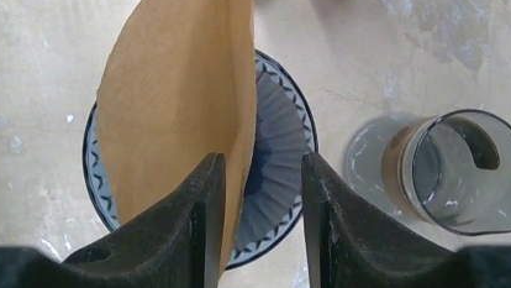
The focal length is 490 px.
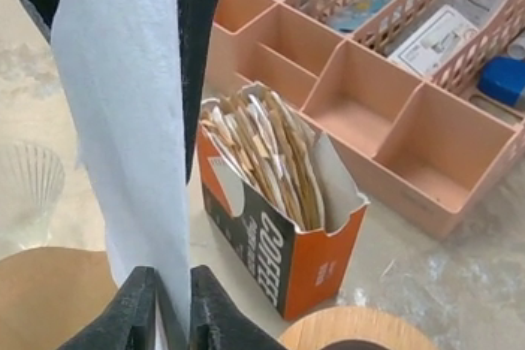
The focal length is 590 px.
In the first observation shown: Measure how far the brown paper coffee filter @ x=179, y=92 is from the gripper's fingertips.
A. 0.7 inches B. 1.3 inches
B. 1.3 inches
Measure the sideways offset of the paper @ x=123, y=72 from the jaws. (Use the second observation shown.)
Left 0.4 inches
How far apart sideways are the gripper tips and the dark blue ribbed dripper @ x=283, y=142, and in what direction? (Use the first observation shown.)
Right 0.3 inches
